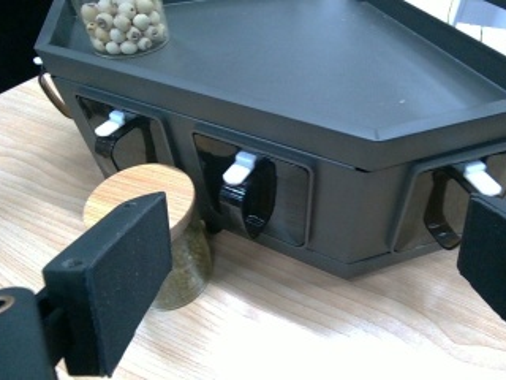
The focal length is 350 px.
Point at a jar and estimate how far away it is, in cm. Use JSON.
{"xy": [125, 22], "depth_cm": 24.5}
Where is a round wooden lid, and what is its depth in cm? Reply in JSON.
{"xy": [143, 179], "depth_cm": 21.4}
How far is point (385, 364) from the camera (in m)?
0.208
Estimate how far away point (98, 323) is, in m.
0.064
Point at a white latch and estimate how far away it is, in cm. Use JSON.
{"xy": [236, 173], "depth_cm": 19.0}
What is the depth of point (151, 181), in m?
0.213
